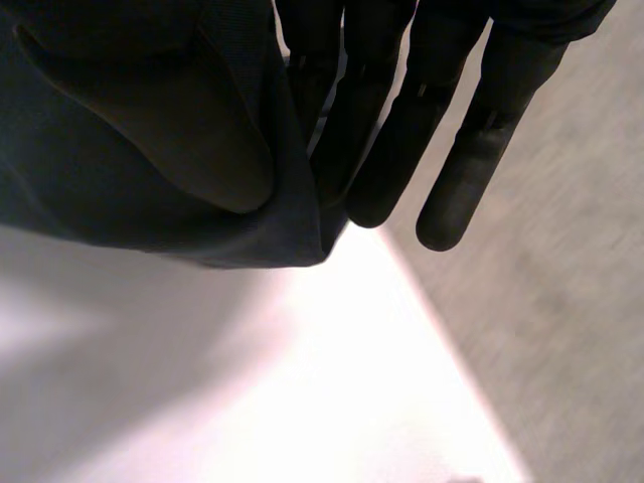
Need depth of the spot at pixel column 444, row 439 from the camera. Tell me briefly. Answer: It's about 45.4 centimeters away.
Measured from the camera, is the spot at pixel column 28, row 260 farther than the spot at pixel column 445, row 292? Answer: Nope
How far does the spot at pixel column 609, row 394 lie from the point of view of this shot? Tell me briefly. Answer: It's roughly 50.8 centimeters from the lens.
